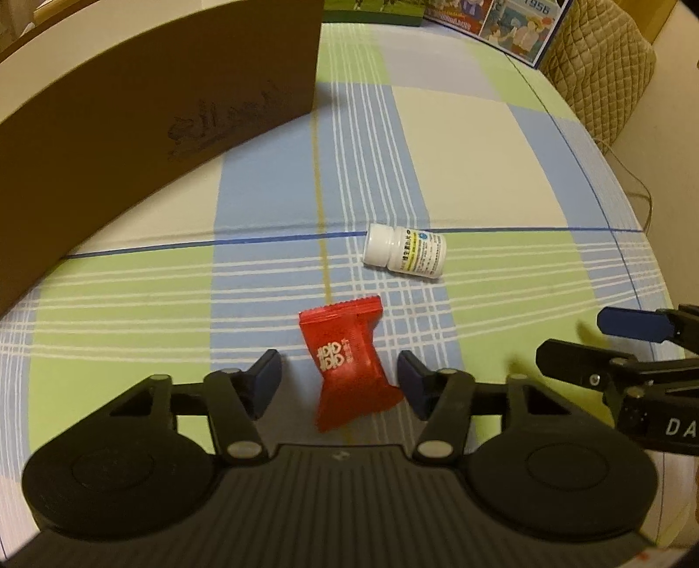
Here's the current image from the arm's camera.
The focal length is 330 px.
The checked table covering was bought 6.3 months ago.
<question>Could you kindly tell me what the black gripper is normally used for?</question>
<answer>Grasping and picking up objects</answer>
<question>depth from camera for the point at (399, 199)
In cm, please. Number only.</question>
<answer>23.0</answer>
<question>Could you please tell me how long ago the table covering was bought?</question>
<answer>It was bought 6.3 months ago.</answer>
<question>Let me know the depth of the point at (351, 99). In cm, please. Number only.</question>
<answer>27.1</answer>
<question>Which lies at a shorter distance from the camera: the point at (444, 56) or the red packet near (347, 366)?</question>
<answer>red packet near (347, 366)</answer>
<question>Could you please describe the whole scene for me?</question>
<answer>A small red packet and a small white bottle with a printed label lie on a surface covered in a blue, green and cream checked pattern. A black gripper reaches in from the bottom, with another black mechanical part at the right. A large brown object stands at the upper left, and a beige quilted item is at the upper right.</answer>
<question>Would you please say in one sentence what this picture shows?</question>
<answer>The picture shows a black gripper above a checked surface, with a small red packet between its fingers and a small white bottle lying just beyond.</answer>
